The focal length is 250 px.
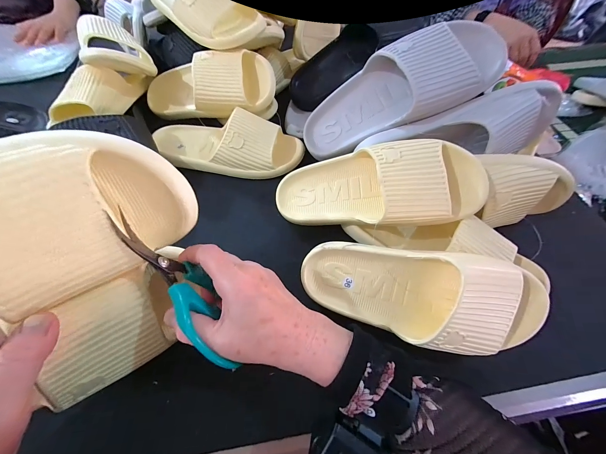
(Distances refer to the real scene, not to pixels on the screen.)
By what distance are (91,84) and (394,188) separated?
0.477m

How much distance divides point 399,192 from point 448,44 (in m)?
0.202

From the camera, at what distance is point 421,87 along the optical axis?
298mm

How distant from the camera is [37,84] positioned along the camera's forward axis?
1.784 ft

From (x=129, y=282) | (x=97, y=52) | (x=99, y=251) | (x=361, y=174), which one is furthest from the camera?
(x=97, y=52)

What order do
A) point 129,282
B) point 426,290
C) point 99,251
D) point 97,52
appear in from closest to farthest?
point 99,251 → point 129,282 → point 426,290 → point 97,52

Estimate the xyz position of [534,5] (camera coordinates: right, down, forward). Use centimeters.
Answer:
(85.1, -81.4, 93.6)

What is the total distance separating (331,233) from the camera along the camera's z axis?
361 mm

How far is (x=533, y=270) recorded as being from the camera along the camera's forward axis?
0.309 meters

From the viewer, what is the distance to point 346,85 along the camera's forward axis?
0.377 m

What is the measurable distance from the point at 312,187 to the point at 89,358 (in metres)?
0.284

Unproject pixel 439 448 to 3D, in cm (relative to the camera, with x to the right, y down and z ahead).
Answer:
(10.2, 16.5, 18.9)

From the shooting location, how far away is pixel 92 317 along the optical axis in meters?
0.193

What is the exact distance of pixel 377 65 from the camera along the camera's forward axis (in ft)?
1.166

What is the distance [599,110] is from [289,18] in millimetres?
937

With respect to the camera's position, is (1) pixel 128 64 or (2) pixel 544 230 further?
(2) pixel 544 230

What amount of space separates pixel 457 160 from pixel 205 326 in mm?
316

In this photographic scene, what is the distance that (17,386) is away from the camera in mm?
147

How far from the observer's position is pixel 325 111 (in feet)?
1.302

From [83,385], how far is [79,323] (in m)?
0.054

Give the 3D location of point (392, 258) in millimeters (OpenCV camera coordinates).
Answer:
(97, 34, 275)

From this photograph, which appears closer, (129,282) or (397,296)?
(129,282)

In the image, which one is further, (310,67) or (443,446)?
(310,67)
